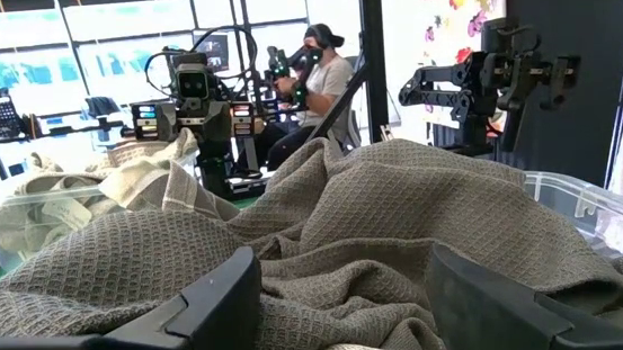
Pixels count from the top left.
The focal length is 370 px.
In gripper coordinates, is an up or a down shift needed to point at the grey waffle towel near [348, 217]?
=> down
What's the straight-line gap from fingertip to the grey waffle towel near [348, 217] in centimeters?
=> 12.1 cm
